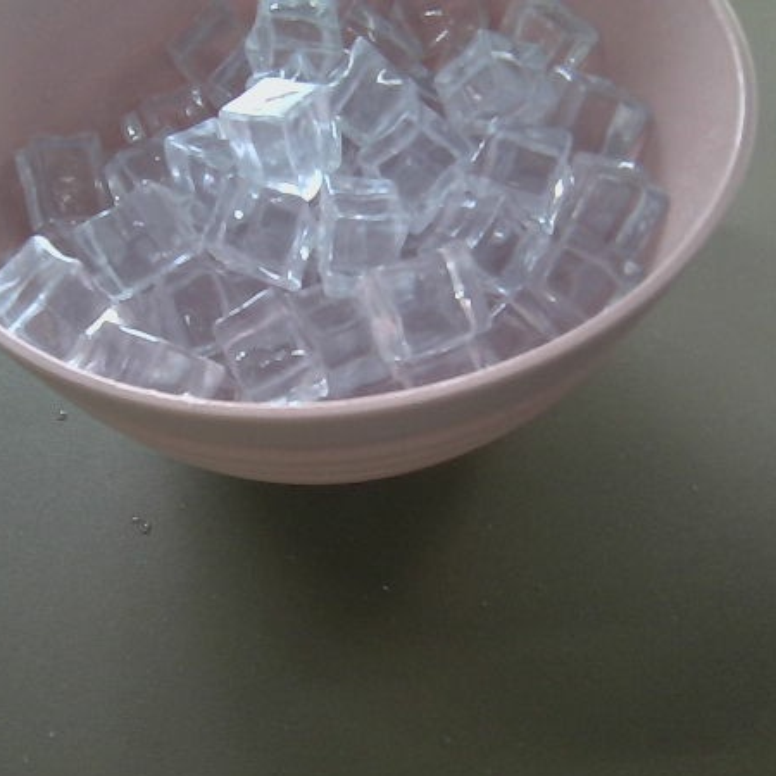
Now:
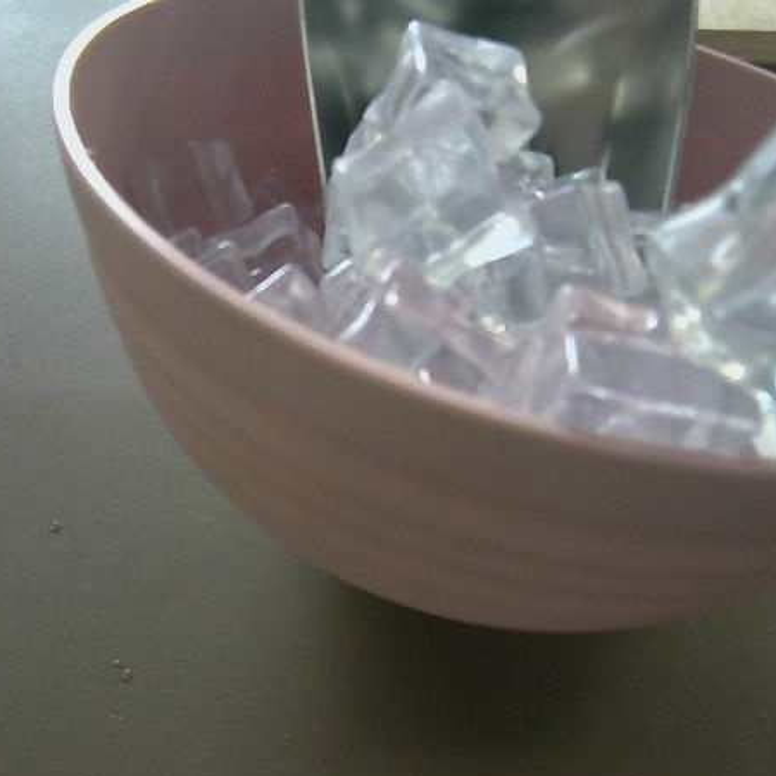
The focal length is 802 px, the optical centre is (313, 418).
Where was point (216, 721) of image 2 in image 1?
[228, 553]
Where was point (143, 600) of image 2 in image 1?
[150, 465]
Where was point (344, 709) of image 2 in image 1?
[336, 529]
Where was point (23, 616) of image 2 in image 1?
[45, 492]
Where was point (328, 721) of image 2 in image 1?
[324, 540]
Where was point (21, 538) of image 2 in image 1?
[32, 428]
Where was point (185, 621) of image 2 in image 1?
[189, 477]
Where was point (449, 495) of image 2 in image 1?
moved
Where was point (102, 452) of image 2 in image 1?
hidden
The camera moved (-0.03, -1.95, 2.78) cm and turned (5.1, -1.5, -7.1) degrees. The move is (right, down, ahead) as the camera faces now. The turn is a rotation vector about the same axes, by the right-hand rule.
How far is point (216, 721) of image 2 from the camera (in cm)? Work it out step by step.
Same point in image 1: (228, 553)
Lens distortion: small
Corrected for the turn = (228, 553) rotated by (-5.1, 1.5, 7.1) degrees = (227, 617)
Disparity in y = 617 − 721 = -104 px
Pixels from centre = 617 − 418 = 199 px
Depth = (focal length × move down − pixels from centre × move ahead) / disparity = (802 × (-1.95) − 199 × 2.78) / (-104) = (-1563.9 − 553.22) / (-104) = -2117.12 / (-104) = 20.4 cm
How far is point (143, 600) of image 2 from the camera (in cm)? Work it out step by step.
Same point in image 1: (150, 465)
Lens distortion: small
Corrected for the turn = (150, 465) rotated by (-5.1, 1.5, 7.1) degrees = (161, 517)
Disparity in y = 517 − 600 = -83 px
Pixels from centre = 517 − 418 = 99 px
Depth = (focal length × move down − pixels from centre × move ahead) / disparity = (802 × (-1.95) − 99 × 2.78) / (-83) = (-1563.9 − 275.22) / (-83) = -1839.12 / (-83) = 22.2 cm
